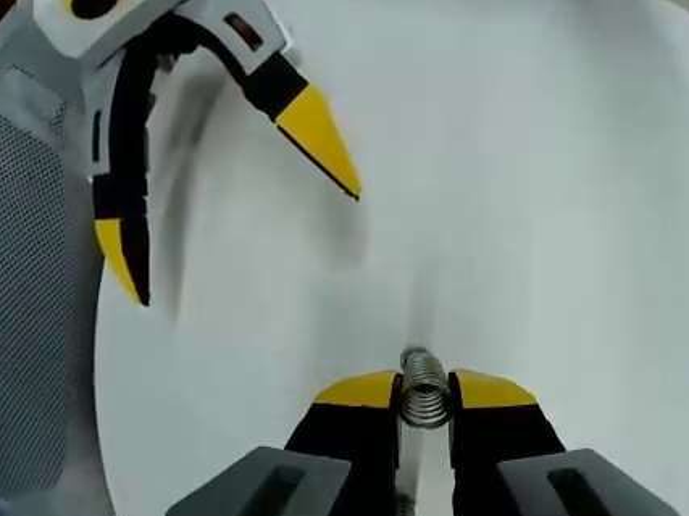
Pixel 167,268 appears at a camera distance of 200 millimeters.
The z-distance from the camera to the spring at 423,394 is 101 millimeters.
By my estimate, pixel 299,8 is 235 millimeters from the camera.
The estimated depth of pixel 589,145 from the camera is 176 millimeters.
Seen from the camera, pixel 218,78 lies at a depth of 228 millimeters.
